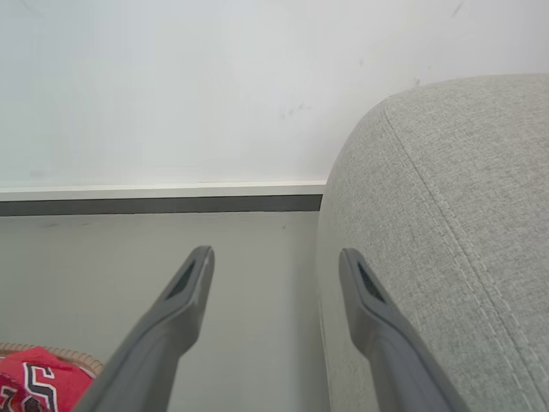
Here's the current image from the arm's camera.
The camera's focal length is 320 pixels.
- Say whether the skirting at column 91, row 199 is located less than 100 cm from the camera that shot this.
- Yes
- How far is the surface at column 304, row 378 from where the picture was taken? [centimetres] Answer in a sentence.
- From where the picture was taken, the surface at column 304, row 378 is about 40.1 cm away.
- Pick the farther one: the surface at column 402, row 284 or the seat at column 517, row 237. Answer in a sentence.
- As for the surface at column 402, row 284 and the seat at column 517, row 237, the farther away is the surface at column 402, row 284.
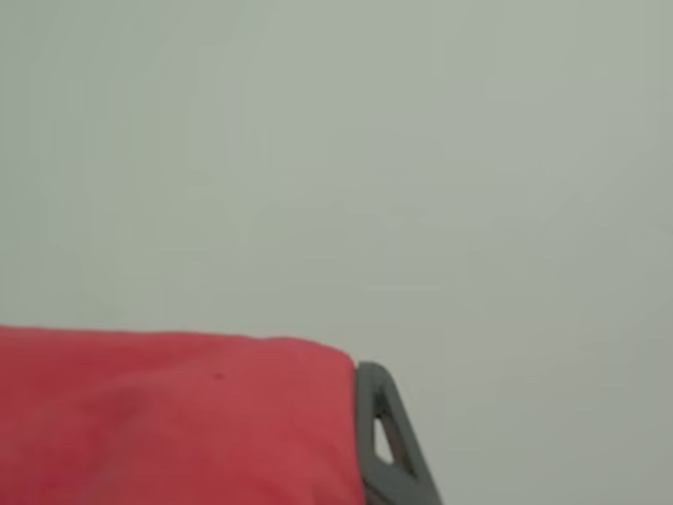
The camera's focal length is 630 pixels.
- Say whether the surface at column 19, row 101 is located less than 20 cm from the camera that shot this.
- No
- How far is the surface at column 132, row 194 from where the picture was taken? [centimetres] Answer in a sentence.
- From where the picture was taken, the surface at column 132, row 194 is about 44.8 cm away.
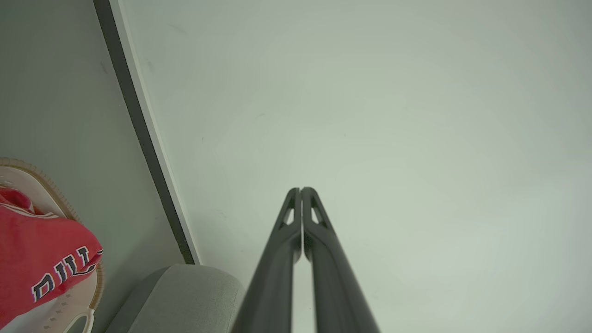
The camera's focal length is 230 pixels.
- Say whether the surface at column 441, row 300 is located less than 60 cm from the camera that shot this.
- No
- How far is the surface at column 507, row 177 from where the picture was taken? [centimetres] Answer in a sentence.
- From where the picture was taken, the surface at column 507, row 177 is about 68.2 cm away.
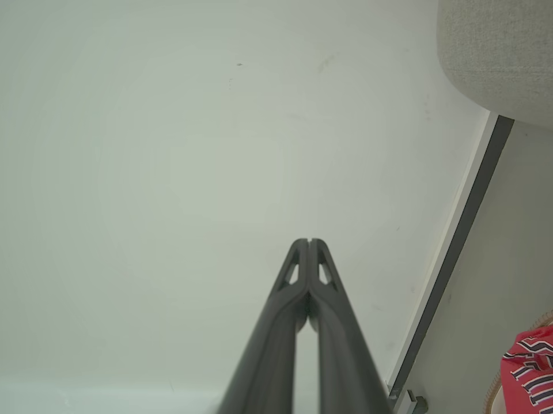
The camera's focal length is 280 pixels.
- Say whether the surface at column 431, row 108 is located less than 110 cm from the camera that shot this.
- Yes
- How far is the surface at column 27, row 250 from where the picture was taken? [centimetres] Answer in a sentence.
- From where the picture was taken, the surface at column 27, row 250 is about 75.4 cm away.
